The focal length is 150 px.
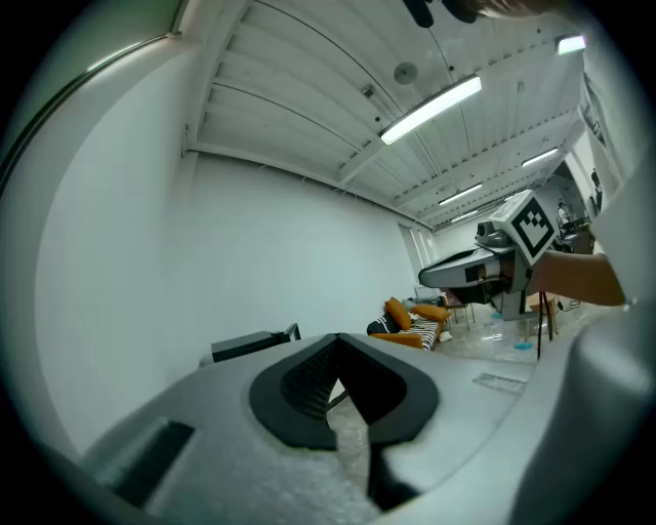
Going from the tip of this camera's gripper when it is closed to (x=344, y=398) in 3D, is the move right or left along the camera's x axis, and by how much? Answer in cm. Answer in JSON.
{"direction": "right", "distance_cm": 15.6}

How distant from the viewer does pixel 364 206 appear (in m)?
2.78

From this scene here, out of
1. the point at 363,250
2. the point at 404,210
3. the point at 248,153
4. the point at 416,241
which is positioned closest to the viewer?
the point at 248,153

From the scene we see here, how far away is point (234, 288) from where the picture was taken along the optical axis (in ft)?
3.57

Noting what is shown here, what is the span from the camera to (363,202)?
279.7 cm

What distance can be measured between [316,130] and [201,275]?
1.78m

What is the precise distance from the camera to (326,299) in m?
1.63

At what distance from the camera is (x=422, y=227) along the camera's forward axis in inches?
207.48

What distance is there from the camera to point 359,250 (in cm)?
226.3

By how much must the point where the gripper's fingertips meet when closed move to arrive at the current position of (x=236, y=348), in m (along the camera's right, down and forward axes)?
(-0.472, 0.381, 0.525)

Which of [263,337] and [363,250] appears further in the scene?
[363,250]

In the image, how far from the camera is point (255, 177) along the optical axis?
148.1cm

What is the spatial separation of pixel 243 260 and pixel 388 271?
2.31 m

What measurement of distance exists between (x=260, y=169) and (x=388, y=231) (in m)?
2.63

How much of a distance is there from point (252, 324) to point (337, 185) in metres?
2.06

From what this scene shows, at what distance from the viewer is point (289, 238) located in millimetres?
1559

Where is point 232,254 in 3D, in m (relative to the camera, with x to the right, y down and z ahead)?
(-0.805, -0.046, 1.145)

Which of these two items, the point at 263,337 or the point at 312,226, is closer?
the point at 263,337

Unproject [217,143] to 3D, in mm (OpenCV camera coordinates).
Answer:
(-1078, -1129, 1072)

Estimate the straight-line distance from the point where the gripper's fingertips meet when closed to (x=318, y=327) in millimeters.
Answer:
1496

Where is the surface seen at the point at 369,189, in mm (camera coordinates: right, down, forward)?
(739, -1345, 2713)

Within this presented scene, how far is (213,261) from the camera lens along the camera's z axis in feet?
3.39

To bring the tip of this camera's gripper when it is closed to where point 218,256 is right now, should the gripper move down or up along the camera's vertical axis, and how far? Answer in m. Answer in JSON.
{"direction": "up", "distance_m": 0.082}

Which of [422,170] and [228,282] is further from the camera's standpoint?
[422,170]

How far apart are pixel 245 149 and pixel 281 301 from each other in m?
1.56

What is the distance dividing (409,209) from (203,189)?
463.4cm

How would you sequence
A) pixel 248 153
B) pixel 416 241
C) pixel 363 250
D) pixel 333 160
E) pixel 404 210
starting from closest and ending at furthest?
pixel 248 153 < pixel 333 160 < pixel 363 250 < pixel 404 210 < pixel 416 241
